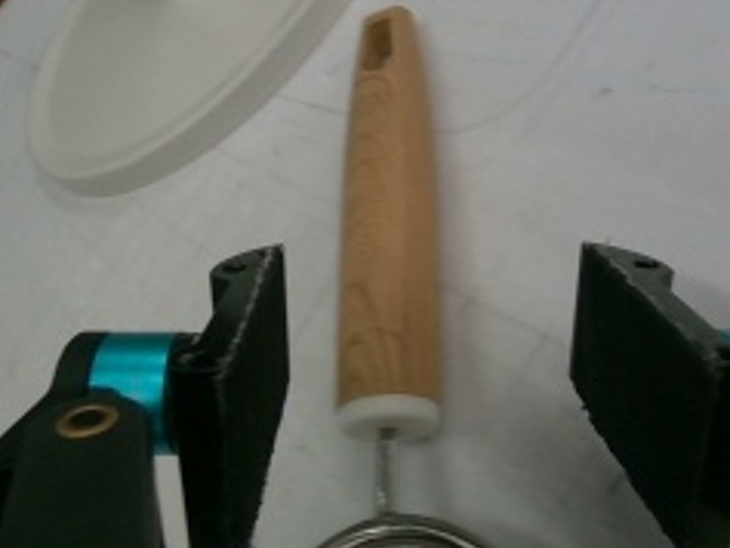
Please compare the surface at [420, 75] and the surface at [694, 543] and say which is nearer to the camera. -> surface at [694, 543]
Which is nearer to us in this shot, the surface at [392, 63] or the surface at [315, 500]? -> surface at [315, 500]
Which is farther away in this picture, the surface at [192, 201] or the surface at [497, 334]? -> surface at [192, 201]
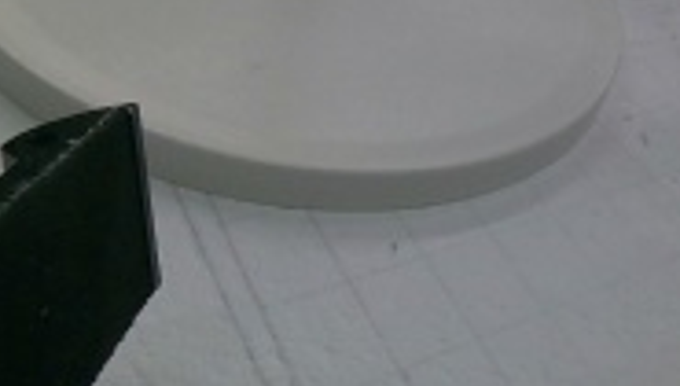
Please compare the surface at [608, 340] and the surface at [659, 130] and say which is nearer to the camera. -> surface at [608, 340]
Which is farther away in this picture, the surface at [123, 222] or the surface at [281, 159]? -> surface at [281, 159]
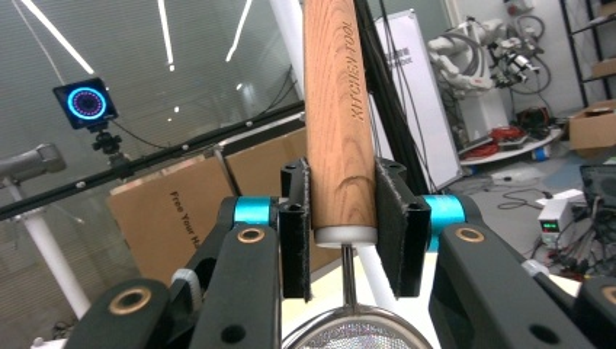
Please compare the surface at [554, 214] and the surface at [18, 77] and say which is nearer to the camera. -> surface at [554, 214]
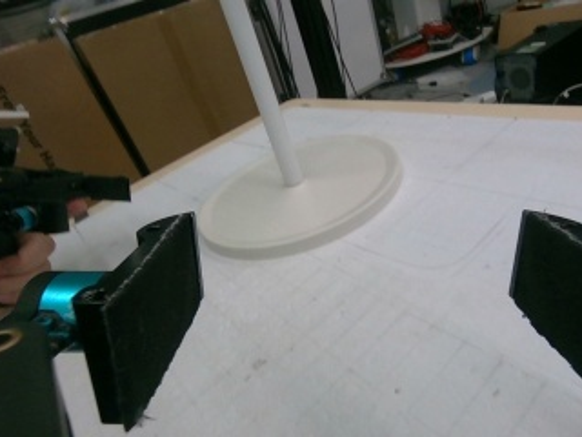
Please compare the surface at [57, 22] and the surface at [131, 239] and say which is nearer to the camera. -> surface at [131, 239]
